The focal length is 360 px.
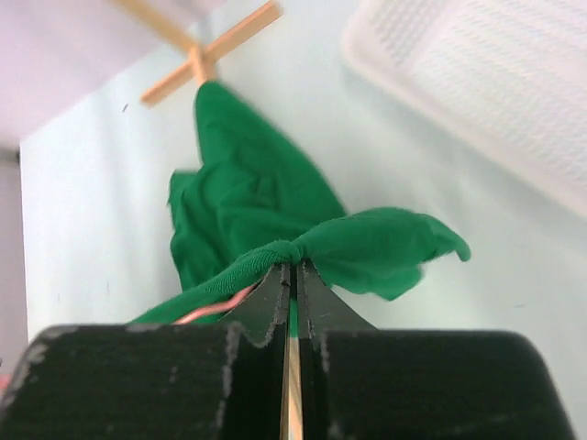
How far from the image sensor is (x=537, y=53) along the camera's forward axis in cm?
36.2

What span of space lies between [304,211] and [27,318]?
0.637 meters

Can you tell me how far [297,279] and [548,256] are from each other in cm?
32.9

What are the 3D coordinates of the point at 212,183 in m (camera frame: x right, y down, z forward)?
(-0.110, -0.050, 0.464)

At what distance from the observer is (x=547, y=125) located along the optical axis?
13.83 inches

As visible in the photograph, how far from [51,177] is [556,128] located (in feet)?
2.782

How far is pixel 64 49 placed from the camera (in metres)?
0.591

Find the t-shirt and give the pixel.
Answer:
(367,247)

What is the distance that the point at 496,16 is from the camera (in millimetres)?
383

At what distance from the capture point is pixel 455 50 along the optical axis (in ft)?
1.307

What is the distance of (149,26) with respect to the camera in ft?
1.541

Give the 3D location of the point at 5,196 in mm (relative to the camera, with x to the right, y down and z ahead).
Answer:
(-655, -59, 793)

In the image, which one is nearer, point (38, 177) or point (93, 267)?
point (93, 267)

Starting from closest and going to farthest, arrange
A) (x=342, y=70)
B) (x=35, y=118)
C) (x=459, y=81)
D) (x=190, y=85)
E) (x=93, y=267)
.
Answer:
(x=459, y=81) < (x=342, y=70) < (x=190, y=85) < (x=93, y=267) < (x=35, y=118)

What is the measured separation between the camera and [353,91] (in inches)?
17.81

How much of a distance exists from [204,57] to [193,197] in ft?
0.749

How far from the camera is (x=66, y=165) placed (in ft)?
2.328

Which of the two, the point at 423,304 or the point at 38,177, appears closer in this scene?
the point at 423,304
